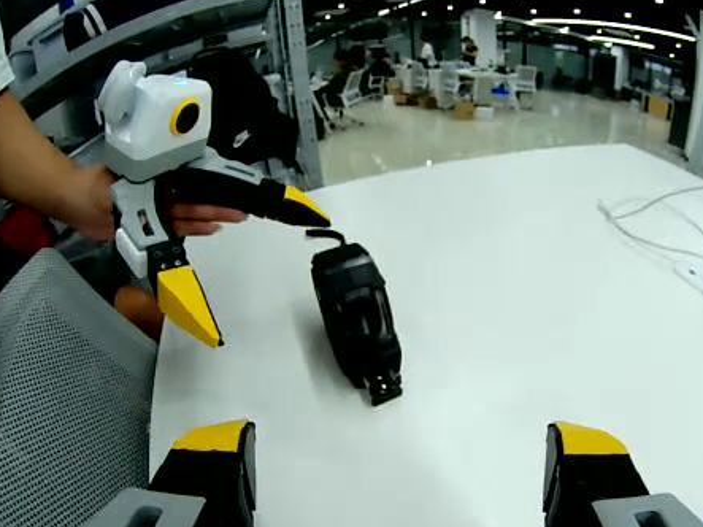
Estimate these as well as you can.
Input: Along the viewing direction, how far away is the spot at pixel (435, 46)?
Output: 450.1 cm
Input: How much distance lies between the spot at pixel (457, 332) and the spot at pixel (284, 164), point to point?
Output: 87.3 cm
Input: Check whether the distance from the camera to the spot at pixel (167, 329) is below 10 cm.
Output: no
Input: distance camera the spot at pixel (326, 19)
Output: 432.0 cm
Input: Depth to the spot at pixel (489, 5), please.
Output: 393.6 cm
